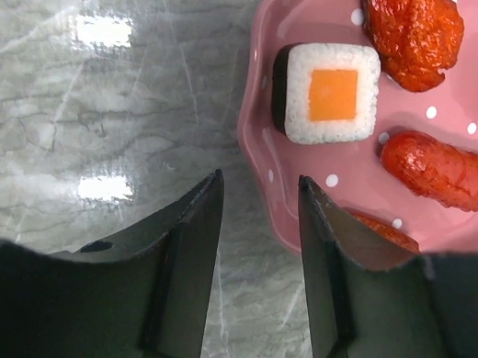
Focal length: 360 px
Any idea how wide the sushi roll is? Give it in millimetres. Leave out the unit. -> 44
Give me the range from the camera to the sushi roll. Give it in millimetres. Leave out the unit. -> 142
